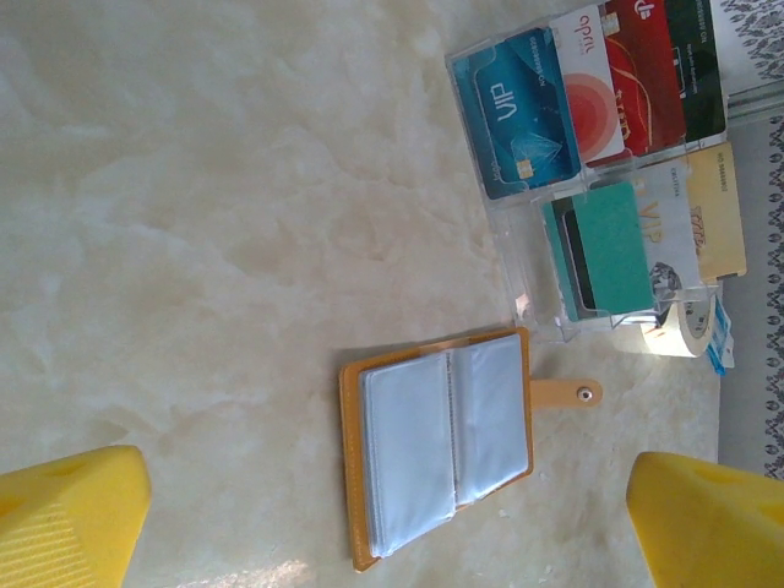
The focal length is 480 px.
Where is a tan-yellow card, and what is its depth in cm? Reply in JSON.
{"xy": [716, 208], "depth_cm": 30.9}
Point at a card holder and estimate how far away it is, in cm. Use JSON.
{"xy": [435, 441], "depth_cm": 27.0}
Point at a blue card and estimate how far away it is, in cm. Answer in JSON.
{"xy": [521, 110], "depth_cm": 28.6}
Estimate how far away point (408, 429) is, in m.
0.256
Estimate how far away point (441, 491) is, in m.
0.272
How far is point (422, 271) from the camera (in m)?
0.277
